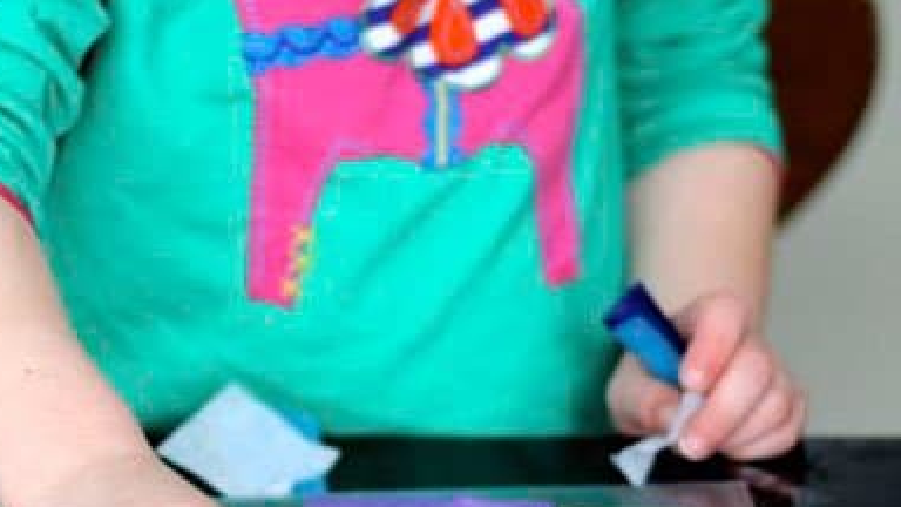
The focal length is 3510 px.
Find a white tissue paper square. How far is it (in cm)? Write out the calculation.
Pixel: (245, 449)
Edges: (174, 433), (332, 465)
Size in pixels = √((332 - 174)² + (465 - 433)²) = 161 px
Actual size ≈ 4.9 cm
Depth = focal length · actual size / size in pixels = 3510 · 4.9 / 161 = 106.8 cm
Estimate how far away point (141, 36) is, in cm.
107.2
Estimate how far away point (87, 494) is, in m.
0.88
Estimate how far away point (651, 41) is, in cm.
119.9
